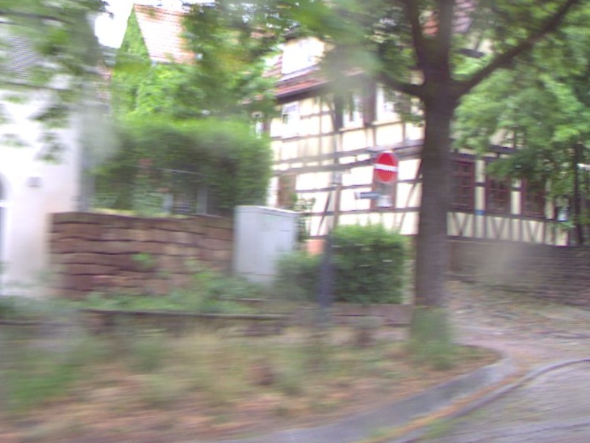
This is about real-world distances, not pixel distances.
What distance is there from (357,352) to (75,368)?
3.20 m

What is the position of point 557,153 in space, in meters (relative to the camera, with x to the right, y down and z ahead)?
(6.65, -1.70, 22.97)

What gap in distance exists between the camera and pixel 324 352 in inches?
311

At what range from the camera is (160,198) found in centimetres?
1380

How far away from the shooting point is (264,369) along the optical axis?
7042 mm

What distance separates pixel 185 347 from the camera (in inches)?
281

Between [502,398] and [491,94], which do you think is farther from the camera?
[491,94]

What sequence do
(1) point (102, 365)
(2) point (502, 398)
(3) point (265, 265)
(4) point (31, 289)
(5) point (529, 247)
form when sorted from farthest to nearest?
(5) point (529, 247), (3) point (265, 265), (4) point (31, 289), (2) point (502, 398), (1) point (102, 365)

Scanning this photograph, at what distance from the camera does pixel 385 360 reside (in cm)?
821

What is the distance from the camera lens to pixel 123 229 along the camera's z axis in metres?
12.9

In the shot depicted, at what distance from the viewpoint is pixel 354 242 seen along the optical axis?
1531 centimetres

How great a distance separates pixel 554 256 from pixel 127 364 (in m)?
15.9

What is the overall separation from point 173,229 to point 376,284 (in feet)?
13.6

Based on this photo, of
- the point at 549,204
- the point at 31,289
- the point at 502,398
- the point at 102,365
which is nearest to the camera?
the point at 102,365

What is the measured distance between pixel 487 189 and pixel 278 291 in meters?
14.8

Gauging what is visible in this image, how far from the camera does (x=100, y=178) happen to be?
1351cm

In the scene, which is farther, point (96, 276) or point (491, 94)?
point (491, 94)

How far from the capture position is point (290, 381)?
22.3 feet

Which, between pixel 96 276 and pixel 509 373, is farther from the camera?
pixel 96 276

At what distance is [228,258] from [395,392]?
7.85 m

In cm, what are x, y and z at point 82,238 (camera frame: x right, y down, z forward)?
(-338, 25, 1236)

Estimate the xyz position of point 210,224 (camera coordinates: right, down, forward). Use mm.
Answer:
(-1572, 43, 14648)

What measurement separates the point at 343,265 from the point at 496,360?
5.07 metres
